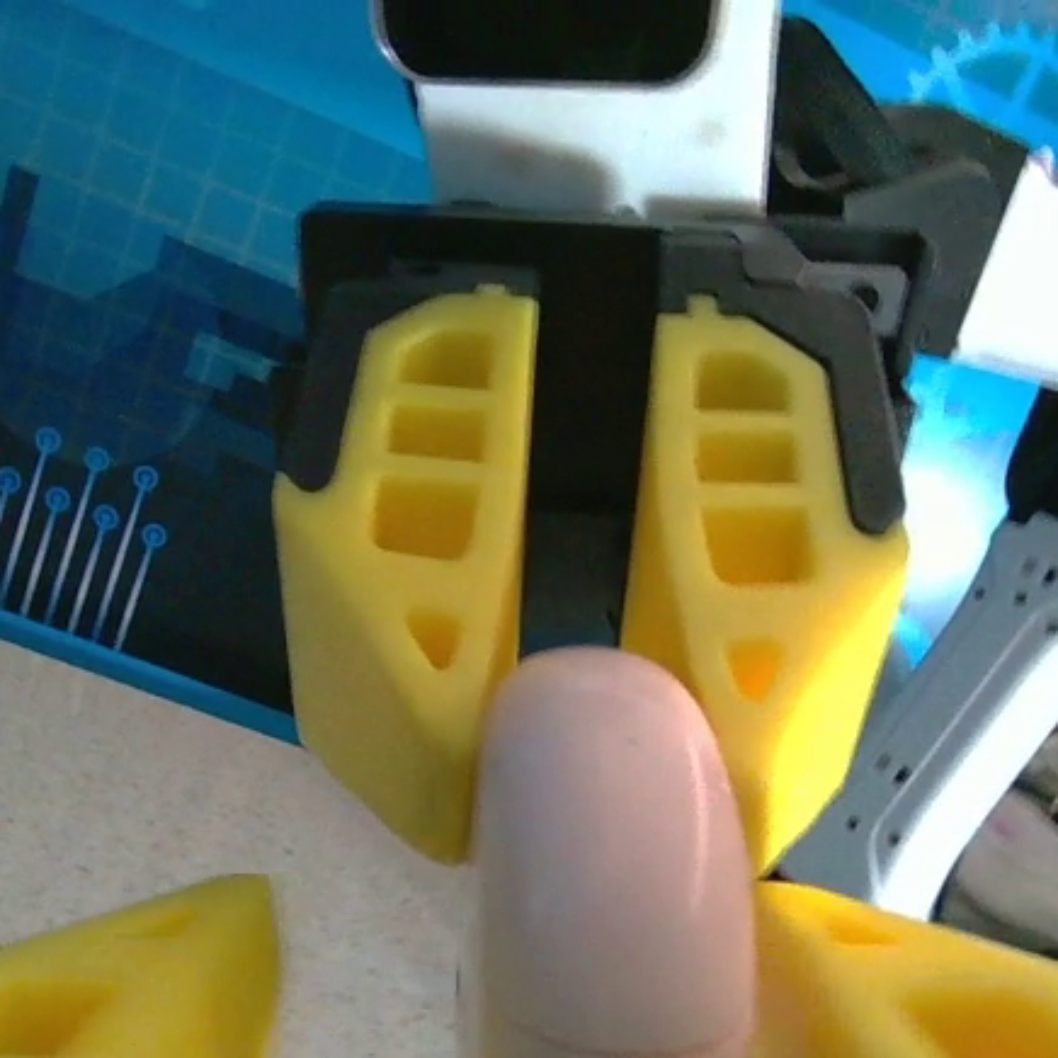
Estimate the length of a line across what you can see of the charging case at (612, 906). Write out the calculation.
True span: about 2.1 cm
Edge pixels: (476, 906), (753, 906)
Apparent span = 753 - 476 = 277 px
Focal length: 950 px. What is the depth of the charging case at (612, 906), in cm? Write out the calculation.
Depth = focal length * true span / apparent span = 950 * 2.1 / 277 = 7.2 cm
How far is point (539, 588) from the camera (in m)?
0.160
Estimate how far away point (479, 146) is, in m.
0.146
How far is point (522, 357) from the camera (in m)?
0.109
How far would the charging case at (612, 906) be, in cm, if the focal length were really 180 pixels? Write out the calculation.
Depth = focal length * true span / apparent span = 180 * 2.1 / 277 = 1.4 cm
